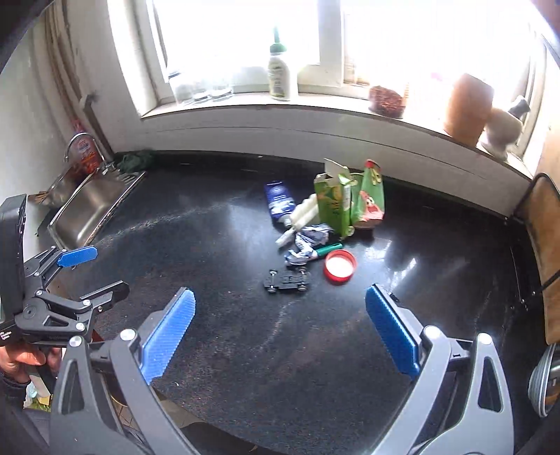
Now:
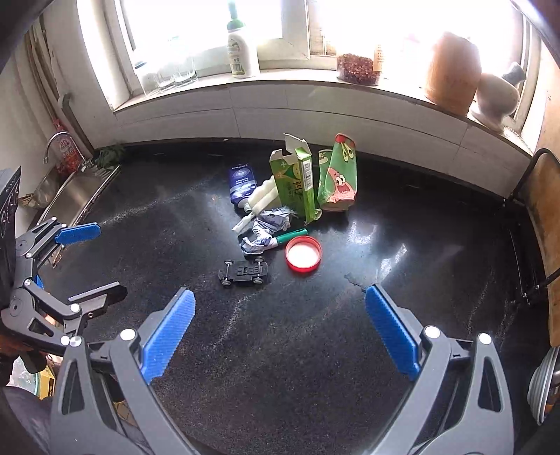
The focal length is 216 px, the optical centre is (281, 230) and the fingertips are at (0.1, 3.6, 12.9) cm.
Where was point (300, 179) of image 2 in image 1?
[339, 200]
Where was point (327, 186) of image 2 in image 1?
[360, 207]
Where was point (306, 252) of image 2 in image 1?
[342, 264]
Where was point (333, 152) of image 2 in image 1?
[364, 176]
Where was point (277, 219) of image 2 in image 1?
[318, 234]
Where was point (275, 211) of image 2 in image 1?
[316, 227]
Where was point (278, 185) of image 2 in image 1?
[319, 204]
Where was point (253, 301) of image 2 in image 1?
[297, 306]
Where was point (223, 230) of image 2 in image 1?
[263, 242]
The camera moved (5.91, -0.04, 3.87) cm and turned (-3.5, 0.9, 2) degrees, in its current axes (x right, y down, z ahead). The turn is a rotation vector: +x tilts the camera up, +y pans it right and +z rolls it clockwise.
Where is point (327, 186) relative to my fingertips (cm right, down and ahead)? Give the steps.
Match in image 1: (360, 207)
Lens distortion: too large to triangulate
Estimated depth ≈ 31.1 cm
Right of the camera ≈ 6.9 cm
Down from the camera ≈ -6.5 cm
Offset = (right, down, depth) − fingertips = (6.9, -6.5, 31.1) − (0.1, 3.6, 12.9) = (6.8, -10.1, 18.2) cm
Between the fingers? no
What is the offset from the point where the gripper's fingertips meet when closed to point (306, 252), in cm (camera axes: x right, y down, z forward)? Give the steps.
Match in image 1: (342, 264)
Lens distortion: too large to triangulate
Estimated depth ≈ 30.3 cm
Right of the camera = (x − centre x) × depth ÷ focal length = (306 − 281) × 30.3 ÷ 216 = 3.5 cm
Down from the camera = (y − centre y) × depth ÷ focal length = (252 − 230) × 30.3 ÷ 216 = 3.1 cm
Offset = (right, down, depth) − fingertips = (3.5, 3.1, 30.3) − (0.1, 3.6, 12.9) = (3.4, -0.5, 17.4) cm
Between the fingers? no
